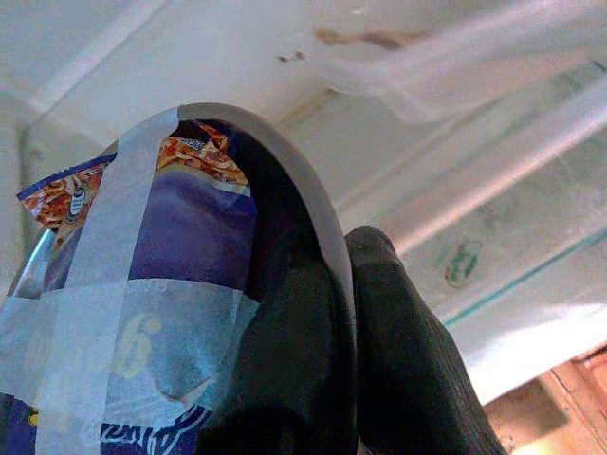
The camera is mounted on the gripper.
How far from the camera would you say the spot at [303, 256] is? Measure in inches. About 3.2 inches.
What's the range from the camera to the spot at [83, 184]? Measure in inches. About 5.1 inches.
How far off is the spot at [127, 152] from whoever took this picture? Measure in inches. About 4.9 inches.
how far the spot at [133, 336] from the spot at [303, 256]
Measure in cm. About 4.4 centimeters.
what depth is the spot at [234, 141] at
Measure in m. About 0.114 meters.
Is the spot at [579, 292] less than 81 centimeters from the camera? Yes.
